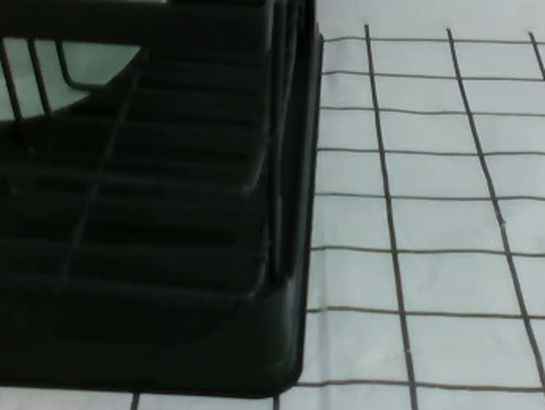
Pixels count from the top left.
- If I'm looking through this camera, how far away is pixel (129, 248)?
- 14.5 in.
- quick q: pixel (456, 184) farther from cam than pixel (226, 275)? True or false?
- True.
- Of pixel (460, 409) and pixel (365, 228), which is a longer way from the camera?
- Pixel (365, 228).
- Kindly provide the distance between pixel (456, 184) and pixel (160, 200).
- 6.0 in.
